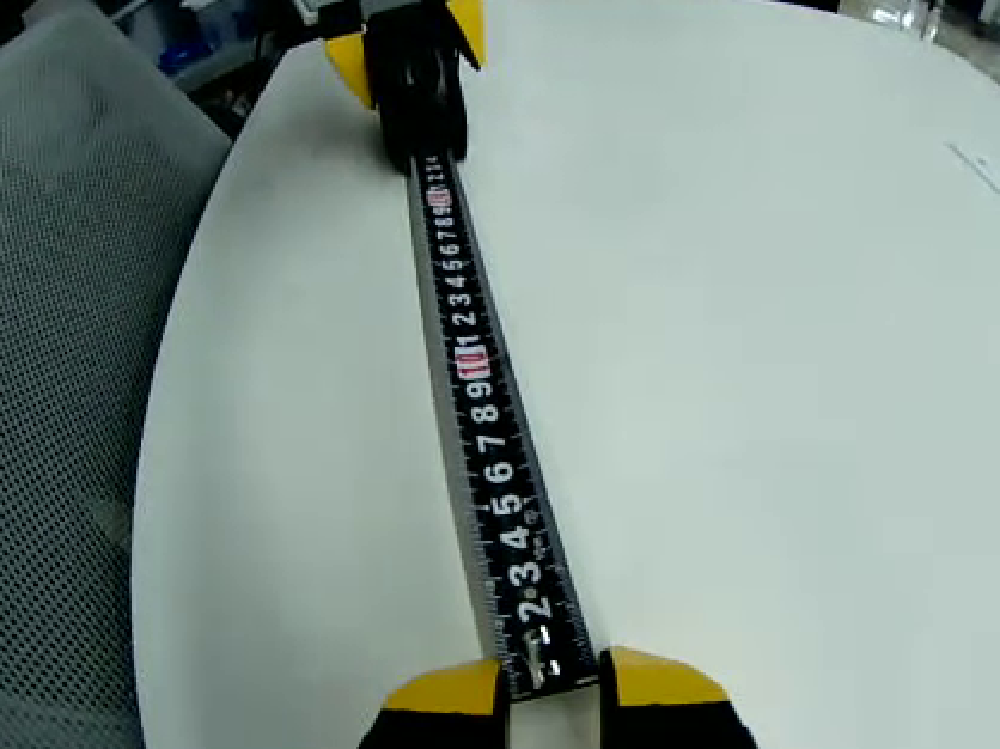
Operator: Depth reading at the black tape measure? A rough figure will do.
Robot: 127 mm
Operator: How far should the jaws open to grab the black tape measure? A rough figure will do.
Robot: 25 mm
